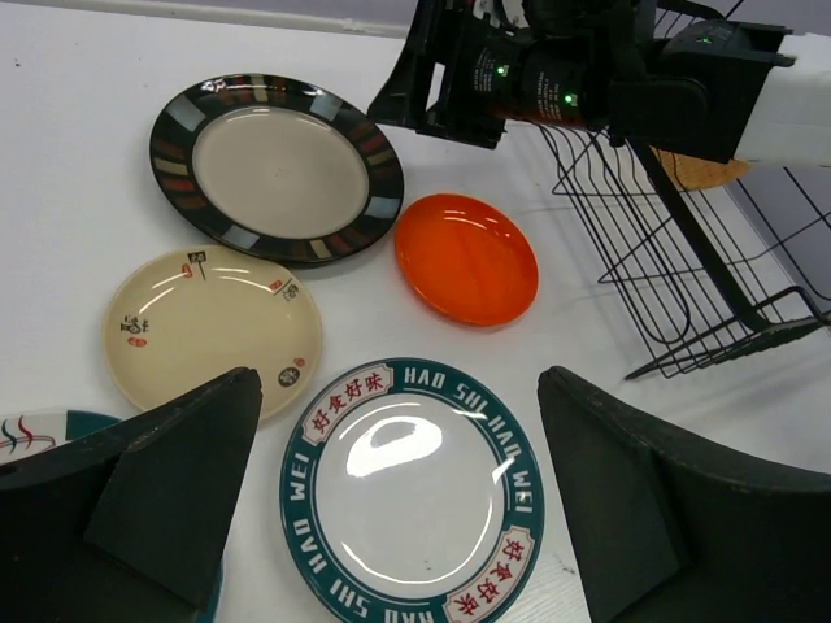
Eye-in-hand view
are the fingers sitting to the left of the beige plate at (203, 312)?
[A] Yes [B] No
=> B
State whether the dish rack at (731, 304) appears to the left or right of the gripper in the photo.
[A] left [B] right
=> B
